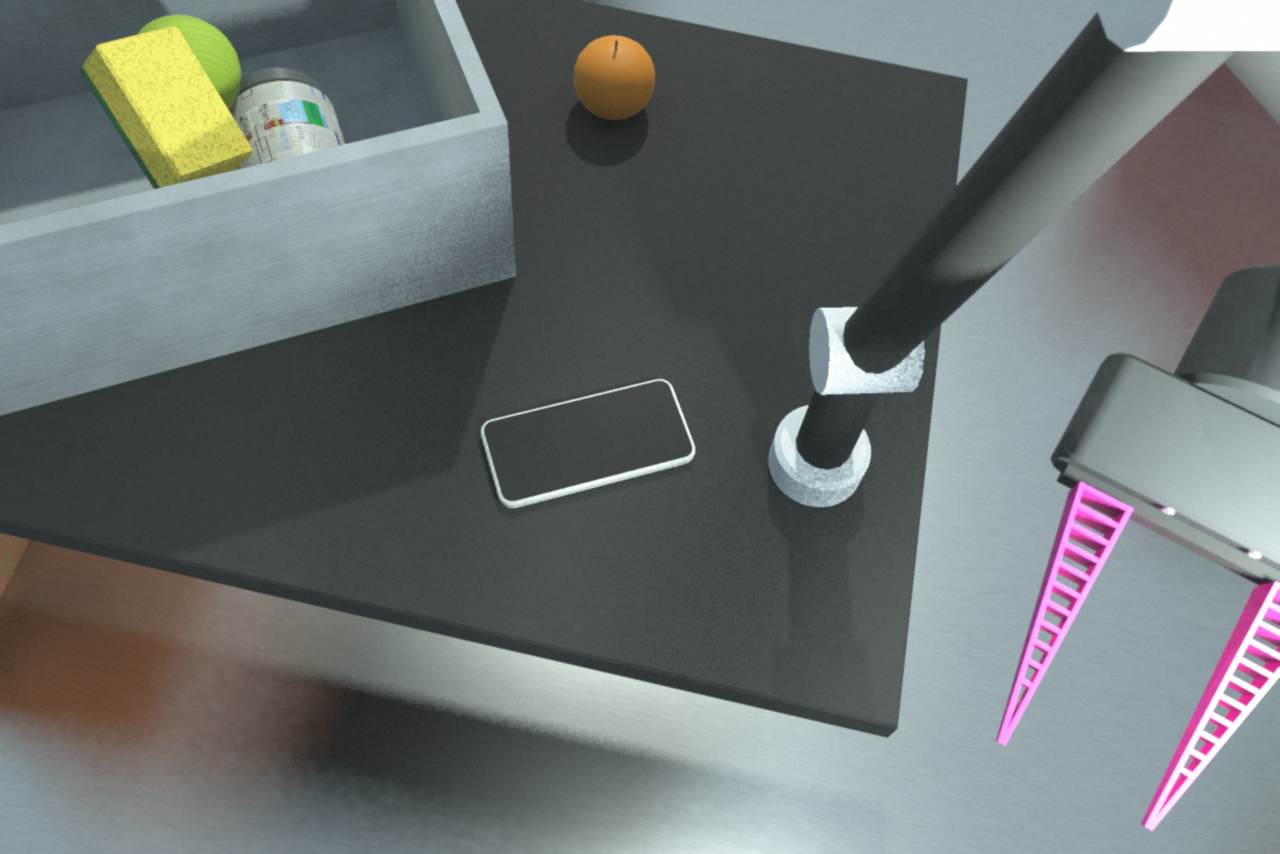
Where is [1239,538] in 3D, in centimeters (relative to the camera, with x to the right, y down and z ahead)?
(22.6, 4.2, 43.8)

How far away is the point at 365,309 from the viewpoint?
2.855ft

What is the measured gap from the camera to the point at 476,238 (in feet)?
2.776

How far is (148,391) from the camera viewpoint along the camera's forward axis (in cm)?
83.7

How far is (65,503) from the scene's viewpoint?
0.792 meters

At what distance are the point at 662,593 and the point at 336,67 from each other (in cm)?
54.2

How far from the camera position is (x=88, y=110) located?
953mm

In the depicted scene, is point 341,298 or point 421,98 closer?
point 341,298

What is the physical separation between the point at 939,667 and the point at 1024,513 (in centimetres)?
27.4

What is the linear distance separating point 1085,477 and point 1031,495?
50.22 inches

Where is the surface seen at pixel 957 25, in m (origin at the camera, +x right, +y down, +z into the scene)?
(0.581, -0.735, 2.122)

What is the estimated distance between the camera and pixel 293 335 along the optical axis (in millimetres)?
865

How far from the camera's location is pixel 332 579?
0.778 metres

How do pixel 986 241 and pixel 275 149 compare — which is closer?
pixel 986 241

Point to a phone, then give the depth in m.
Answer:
(586, 443), 0.829 m

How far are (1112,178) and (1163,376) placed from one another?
5.501ft

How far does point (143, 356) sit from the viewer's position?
82.3 centimetres

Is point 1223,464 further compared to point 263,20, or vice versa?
point 263,20
